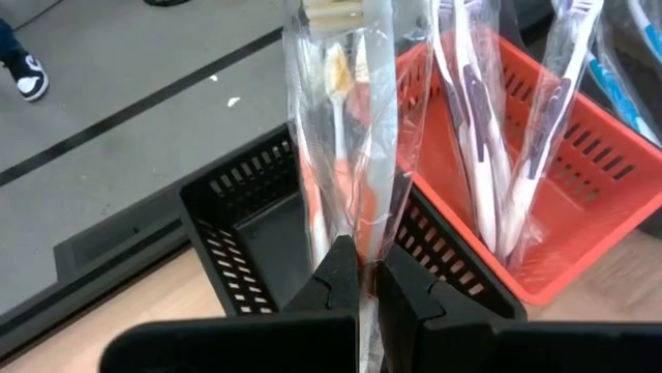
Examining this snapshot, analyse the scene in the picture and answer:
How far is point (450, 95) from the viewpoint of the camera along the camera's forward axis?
0.654 feet

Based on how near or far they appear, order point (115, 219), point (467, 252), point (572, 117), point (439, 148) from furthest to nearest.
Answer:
point (115, 219)
point (439, 148)
point (572, 117)
point (467, 252)

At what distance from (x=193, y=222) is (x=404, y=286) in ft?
0.43

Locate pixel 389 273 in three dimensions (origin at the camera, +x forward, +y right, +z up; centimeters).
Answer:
(7.9, 1.3, -2.0)

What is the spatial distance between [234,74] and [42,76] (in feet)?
2.95

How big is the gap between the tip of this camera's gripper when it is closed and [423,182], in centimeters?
7.0

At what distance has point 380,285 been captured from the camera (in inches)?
3.42

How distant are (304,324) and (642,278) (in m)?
0.25

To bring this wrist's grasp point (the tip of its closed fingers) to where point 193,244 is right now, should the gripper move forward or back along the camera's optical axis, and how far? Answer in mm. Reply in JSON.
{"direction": "forward", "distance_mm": 50}

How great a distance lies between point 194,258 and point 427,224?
149mm

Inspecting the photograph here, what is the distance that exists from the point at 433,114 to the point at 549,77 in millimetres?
81

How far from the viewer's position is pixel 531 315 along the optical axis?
189 millimetres

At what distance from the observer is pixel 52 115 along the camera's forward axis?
55.66 inches

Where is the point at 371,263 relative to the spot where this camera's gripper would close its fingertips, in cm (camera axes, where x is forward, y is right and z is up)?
(-2.1, 0.0, 0.0)

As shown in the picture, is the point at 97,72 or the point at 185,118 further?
the point at 97,72

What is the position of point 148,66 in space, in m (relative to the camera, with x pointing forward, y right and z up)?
(1.502, -0.838, 0.556)

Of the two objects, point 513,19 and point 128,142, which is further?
point 128,142

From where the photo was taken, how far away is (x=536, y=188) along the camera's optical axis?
0.594 feet

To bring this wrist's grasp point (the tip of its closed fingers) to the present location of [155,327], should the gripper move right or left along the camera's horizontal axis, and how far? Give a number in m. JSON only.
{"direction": "left", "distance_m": 0.029}

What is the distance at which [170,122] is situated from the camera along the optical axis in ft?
4.41

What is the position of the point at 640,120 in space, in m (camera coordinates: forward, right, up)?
(0.209, 0.194, 0.044)

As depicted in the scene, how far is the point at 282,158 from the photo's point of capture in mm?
206

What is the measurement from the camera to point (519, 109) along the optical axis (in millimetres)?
215

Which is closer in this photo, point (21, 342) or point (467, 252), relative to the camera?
point (467, 252)

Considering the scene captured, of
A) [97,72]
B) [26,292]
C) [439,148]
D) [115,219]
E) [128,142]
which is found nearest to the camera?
[439,148]

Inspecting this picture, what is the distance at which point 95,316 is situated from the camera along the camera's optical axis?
20.2cm

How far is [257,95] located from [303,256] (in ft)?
4.17
